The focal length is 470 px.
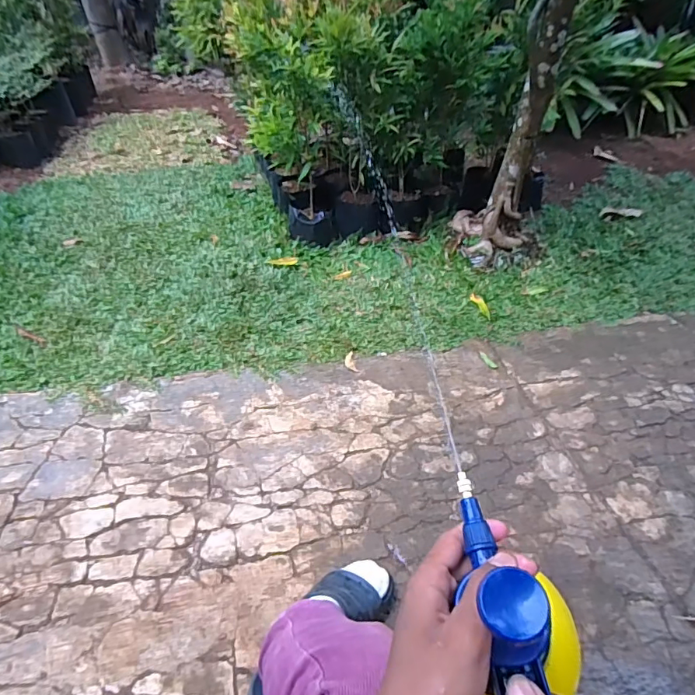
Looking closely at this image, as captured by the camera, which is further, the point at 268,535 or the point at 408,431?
the point at 408,431

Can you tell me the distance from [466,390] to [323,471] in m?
0.433

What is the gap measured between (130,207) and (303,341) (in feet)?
3.666

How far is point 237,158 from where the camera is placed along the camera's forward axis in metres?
2.515

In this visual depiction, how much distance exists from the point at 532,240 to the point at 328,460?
43.18 inches

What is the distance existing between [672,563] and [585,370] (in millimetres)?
536

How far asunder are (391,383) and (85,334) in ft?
2.881

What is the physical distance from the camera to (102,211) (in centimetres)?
192.3

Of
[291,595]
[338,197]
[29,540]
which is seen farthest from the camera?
[338,197]

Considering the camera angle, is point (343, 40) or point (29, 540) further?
point (343, 40)

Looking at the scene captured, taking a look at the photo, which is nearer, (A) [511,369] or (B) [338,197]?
(A) [511,369]

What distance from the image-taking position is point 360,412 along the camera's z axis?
3.762 feet

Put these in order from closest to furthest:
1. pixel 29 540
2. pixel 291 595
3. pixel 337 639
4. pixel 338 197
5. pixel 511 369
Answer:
pixel 337 639
pixel 291 595
pixel 29 540
pixel 511 369
pixel 338 197

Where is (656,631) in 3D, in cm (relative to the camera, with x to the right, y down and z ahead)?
(49.9, 45.9, 76.6)

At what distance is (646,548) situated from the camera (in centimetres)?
87.8

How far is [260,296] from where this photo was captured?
1.496 meters

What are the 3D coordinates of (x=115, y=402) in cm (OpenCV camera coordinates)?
(-57.4, 13.6, 117.3)

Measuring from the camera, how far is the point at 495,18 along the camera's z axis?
5.222ft

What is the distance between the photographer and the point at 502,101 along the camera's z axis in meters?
1.692

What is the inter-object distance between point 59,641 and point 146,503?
10.16 inches

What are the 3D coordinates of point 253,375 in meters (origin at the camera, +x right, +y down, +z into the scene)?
(-0.247, 0.073, 1.250)

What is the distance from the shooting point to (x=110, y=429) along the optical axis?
3.630 ft

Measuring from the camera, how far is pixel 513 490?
0.981 metres
